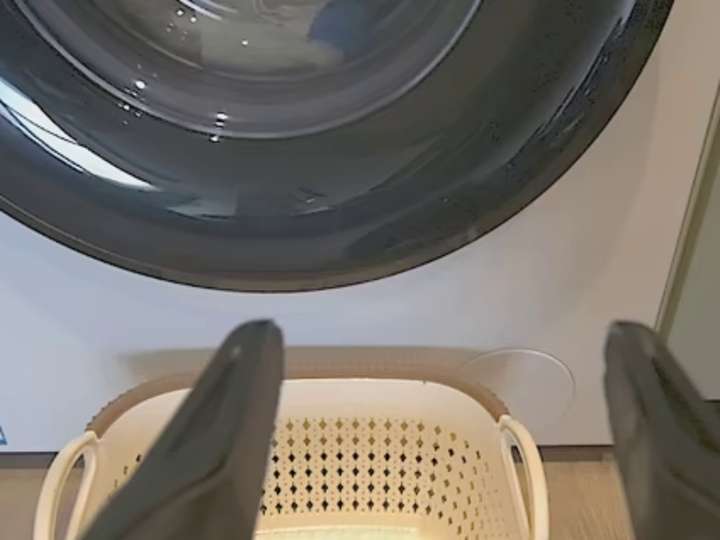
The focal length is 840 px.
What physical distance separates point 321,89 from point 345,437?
0.28 meters

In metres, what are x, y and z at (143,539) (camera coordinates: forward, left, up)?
(0.075, 0.018, -0.023)

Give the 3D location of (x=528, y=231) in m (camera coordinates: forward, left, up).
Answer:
(0.590, -0.122, 0.027)

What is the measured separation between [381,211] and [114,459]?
264 mm

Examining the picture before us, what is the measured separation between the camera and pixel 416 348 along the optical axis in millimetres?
661

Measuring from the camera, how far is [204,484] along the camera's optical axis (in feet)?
0.27

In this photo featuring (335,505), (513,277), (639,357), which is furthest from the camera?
(335,505)

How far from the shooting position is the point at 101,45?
1.751 ft

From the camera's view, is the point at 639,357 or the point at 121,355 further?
the point at 121,355

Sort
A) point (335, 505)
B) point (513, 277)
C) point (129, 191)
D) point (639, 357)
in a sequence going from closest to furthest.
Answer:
point (639, 357)
point (129, 191)
point (513, 277)
point (335, 505)

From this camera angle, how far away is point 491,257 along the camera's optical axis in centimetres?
60.6

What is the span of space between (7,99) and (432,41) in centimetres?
25.4

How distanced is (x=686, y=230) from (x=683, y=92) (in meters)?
0.12

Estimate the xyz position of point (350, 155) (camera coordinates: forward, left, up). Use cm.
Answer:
(52.1, 0.5, 7.1)

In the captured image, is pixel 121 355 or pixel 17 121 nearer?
pixel 17 121

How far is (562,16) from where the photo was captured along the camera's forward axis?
0.46 meters

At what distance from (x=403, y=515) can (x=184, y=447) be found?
0.64m

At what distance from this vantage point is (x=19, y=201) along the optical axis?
536 millimetres

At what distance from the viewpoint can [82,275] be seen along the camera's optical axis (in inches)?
24.56

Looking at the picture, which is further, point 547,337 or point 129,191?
point 547,337

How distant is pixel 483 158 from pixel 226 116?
0.16 m

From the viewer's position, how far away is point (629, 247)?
0.60 meters

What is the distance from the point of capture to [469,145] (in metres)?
0.50
